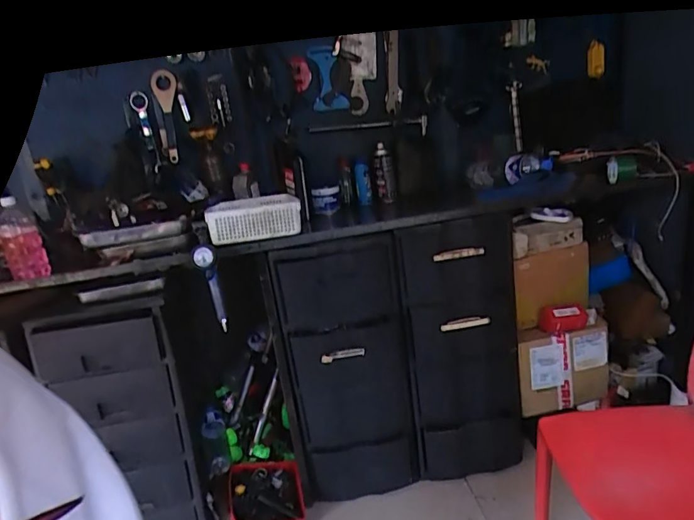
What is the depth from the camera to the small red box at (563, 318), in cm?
147.5
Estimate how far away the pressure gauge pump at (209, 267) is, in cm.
122.8
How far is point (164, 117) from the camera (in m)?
1.529
